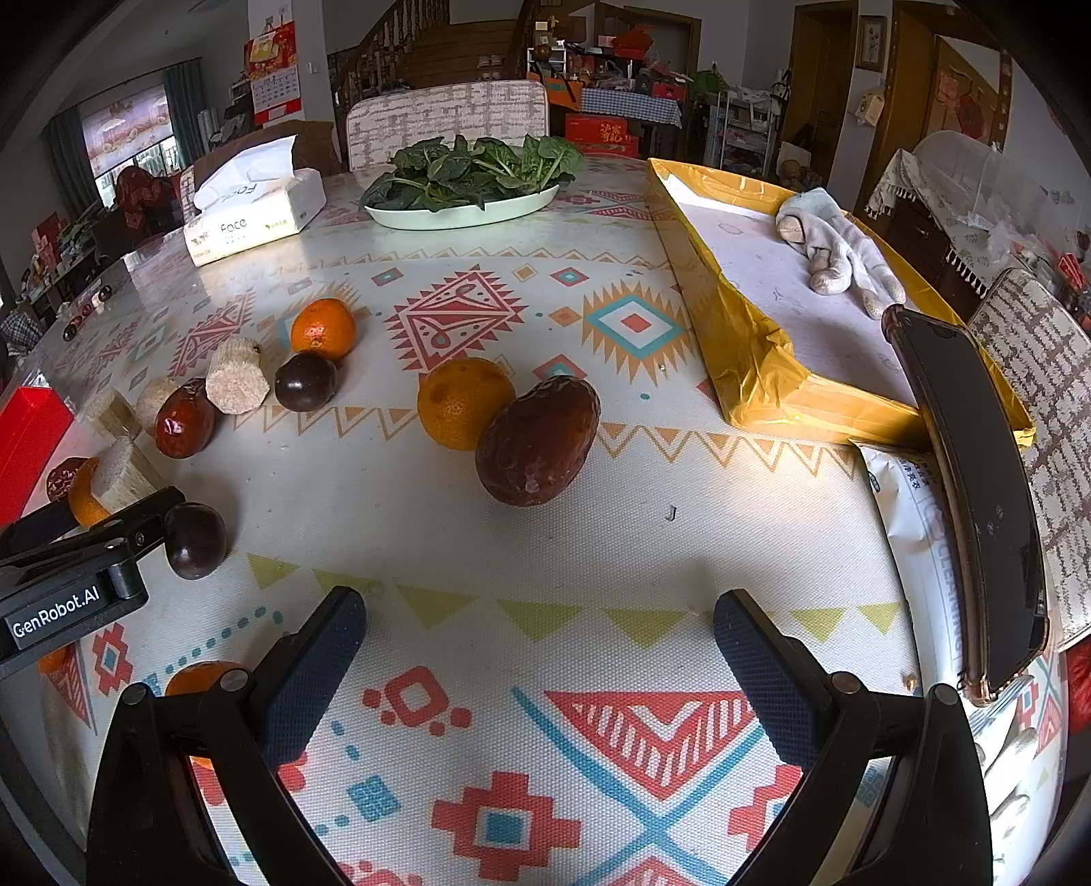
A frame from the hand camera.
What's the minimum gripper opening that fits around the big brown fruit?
1in

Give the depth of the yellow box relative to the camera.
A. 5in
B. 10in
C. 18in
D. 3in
A. 5in

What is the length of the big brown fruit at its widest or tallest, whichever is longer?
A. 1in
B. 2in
B. 2in

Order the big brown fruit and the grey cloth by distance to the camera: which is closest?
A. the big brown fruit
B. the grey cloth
A. the big brown fruit

